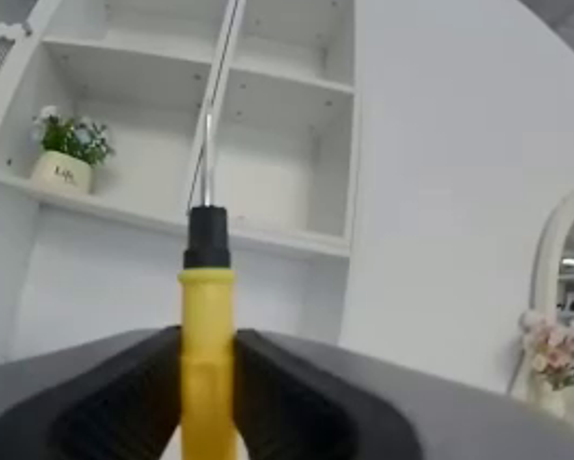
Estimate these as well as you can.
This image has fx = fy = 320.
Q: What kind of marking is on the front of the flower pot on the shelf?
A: Dark lettering
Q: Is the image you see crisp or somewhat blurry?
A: It is somewhat soft and blurry, especially around the dark gripper fingers.
Q: How much farther into the scene does the spot at (260,232) lie than the spot at (169,355)? In meters, please. Return JSON.
A: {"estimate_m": 0.439}
Q: Which is the more distant of the spot at (462,37) and the spot at (124,91)? Return JSON.
A: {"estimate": "spot at (462,37)"}
Q: From the camera, how far is the screwdriver near (208,415)? In meters, please. Return JSON.
A: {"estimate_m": 0.108}
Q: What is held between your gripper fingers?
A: A yellow-handled screwdriver
